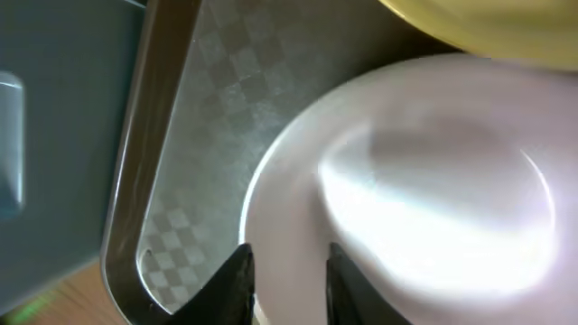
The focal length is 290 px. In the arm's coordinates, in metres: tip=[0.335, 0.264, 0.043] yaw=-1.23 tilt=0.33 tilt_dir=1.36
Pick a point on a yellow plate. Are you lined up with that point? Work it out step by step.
Yellow plate: at (528, 36)
Where the gripper would land: (309, 221)
Gap right in the image ≈ 0.071 m
Gap up in the image ≈ 0.075 m
Image right, in the arm's axes = (cos(yaw), sin(yaw)) = (cos(-1.23), sin(-1.23)) = (0.334, -0.942)
Image up, in the arm's axes = (-sin(yaw), cos(yaw)) = (0.942, 0.334)
Move = gap right × image right + gap up × image up = 0.071 × (0.334, -0.942) + 0.075 × (0.942, 0.334) = (0.094, -0.042) m
New position = tip + move = (0.335, 0.264) + (0.094, -0.042) = (0.429, 0.222) m
Distance to move = √(0.094² + (-0.042)²) = 0.103 m
Lined up (within 0.02 m)? 0.103 ≥ 0.02, so no
